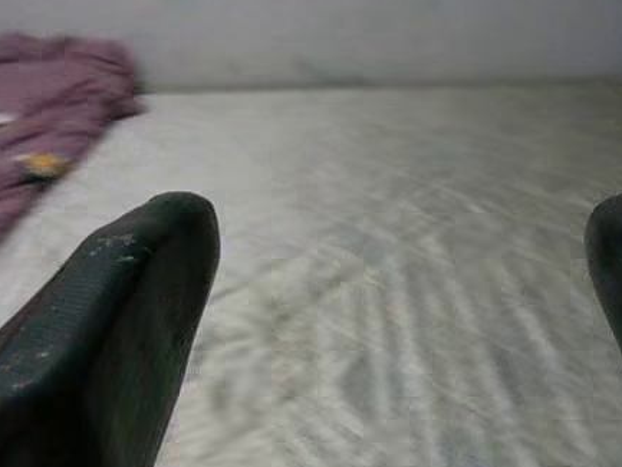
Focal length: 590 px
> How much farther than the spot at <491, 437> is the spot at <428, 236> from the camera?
By about 28.5 cm.
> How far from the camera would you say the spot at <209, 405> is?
I'd estimate 58.6 cm.
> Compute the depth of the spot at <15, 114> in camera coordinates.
I'd say 117.8 cm.
